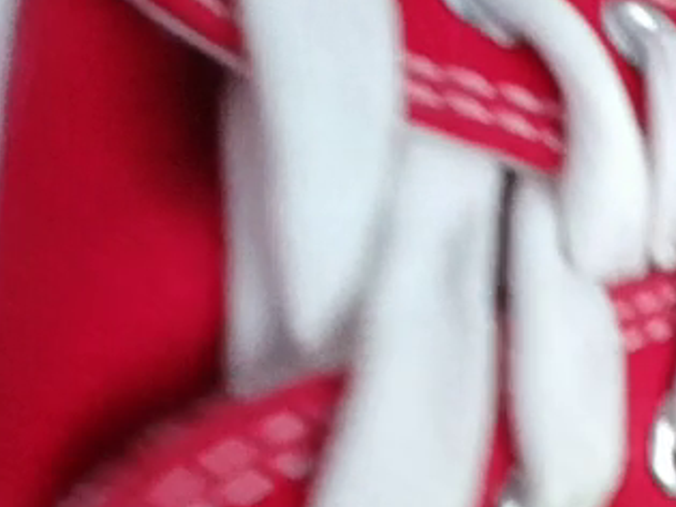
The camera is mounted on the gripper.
**Question:** How far does the camera sit from the spot at <252, 125>? Measure in cm. Just the number.
**Answer:** 4.5

**Question:** How much distance separates the camera from the spot at <567, 132>? Measure in cm. Just the number.
**Answer:** 5.3

**Question:** Work out how far the spot at <252, 125> is from the spot at <301, 417>. Measure in cm. Just the number.
**Answer:** 1.8

